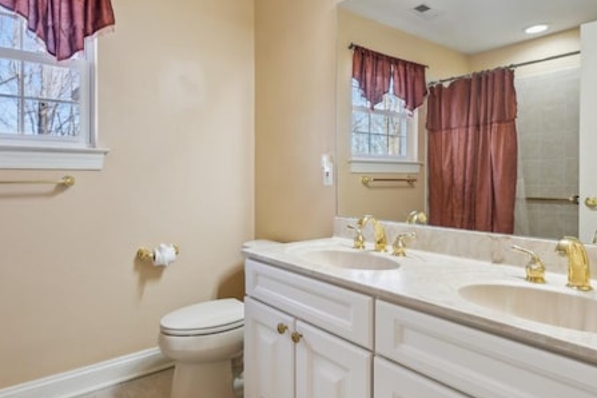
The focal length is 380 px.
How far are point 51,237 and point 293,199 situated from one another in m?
1.30

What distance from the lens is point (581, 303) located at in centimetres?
106

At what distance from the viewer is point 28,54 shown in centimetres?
185

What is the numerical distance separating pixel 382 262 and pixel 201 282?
4.31 feet

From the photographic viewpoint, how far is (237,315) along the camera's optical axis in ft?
6.50

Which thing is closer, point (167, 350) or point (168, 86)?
point (167, 350)

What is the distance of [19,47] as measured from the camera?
1.83 m

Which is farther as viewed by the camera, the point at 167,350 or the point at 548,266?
the point at 167,350

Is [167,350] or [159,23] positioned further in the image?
[159,23]

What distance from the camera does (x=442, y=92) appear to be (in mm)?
1602

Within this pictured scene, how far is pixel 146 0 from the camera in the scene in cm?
211

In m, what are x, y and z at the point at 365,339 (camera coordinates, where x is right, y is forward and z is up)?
(0.19, 1.17, -0.41)

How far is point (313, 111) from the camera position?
2160 millimetres

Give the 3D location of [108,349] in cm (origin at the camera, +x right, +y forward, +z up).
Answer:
(-104, 213, -81)

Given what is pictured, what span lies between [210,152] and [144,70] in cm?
62

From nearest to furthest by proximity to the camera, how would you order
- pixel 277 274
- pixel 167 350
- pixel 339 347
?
1. pixel 339 347
2. pixel 277 274
3. pixel 167 350

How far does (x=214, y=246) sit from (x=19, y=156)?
3.82ft

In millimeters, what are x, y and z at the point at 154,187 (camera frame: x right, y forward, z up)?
(-843, 2220, 71)

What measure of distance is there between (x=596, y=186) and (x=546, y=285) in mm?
354

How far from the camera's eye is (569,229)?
126 cm

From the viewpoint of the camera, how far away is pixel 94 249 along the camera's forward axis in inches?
80.5

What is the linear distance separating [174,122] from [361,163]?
3.75 ft

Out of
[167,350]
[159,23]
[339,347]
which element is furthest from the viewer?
[159,23]
